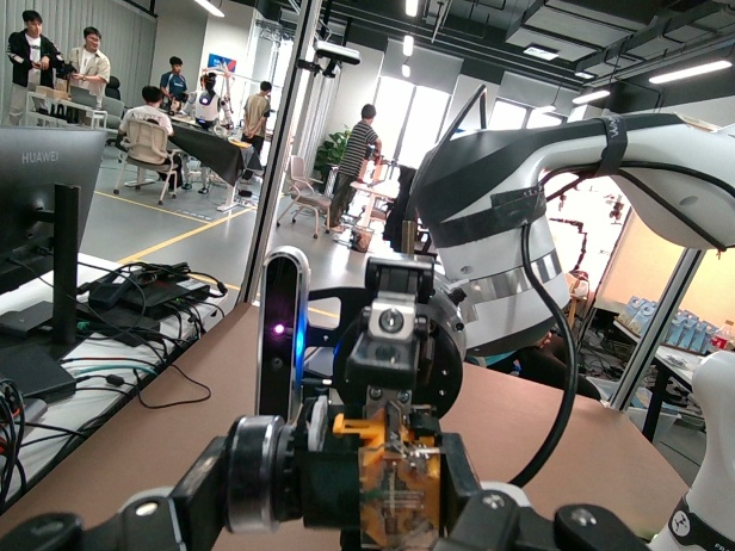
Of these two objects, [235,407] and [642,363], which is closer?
[235,407]

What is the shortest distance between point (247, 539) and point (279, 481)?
604 mm

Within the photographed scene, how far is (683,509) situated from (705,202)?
1.896ft

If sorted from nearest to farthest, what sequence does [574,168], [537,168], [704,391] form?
[537,168] < [574,168] < [704,391]

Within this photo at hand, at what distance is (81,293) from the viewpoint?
43.80 inches

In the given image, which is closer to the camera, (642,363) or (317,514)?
(317,514)

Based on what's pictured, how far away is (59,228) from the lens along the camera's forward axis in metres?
0.892

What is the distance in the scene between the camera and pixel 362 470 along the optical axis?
0.130 metres

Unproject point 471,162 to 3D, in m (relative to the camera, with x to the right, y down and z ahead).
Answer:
(0.088, -0.095, 0.389)

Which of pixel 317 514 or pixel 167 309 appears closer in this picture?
pixel 317 514

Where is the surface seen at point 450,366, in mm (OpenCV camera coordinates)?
(50, 56, 282)

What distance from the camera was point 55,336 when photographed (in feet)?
3.123

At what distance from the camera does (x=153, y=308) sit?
1129mm

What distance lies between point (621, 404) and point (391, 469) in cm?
154.6

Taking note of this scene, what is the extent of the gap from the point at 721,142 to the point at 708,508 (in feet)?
1.920

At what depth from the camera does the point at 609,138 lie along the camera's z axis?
417 mm

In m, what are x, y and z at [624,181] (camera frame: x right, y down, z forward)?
(0.257, -0.094, 0.460)

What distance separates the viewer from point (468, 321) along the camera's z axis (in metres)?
0.405

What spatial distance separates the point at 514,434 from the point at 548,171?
0.858 meters

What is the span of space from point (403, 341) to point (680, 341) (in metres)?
2.790

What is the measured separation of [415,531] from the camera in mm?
130

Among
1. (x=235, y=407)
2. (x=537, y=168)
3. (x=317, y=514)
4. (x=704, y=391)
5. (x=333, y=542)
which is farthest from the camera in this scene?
(x=235, y=407)

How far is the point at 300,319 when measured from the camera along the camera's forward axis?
0.285m
